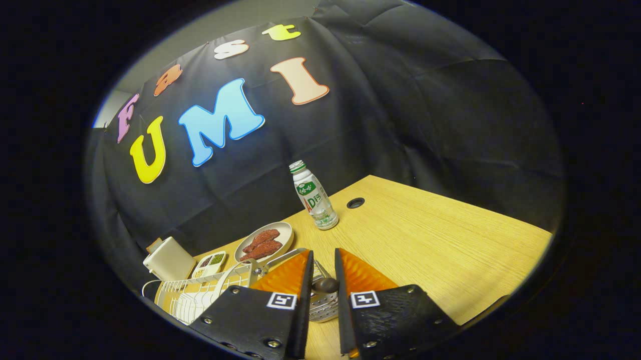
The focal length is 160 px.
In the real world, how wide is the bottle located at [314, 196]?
5.7cm.
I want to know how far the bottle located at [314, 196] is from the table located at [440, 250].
26.9cm.
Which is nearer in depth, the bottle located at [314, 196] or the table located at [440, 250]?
The table.
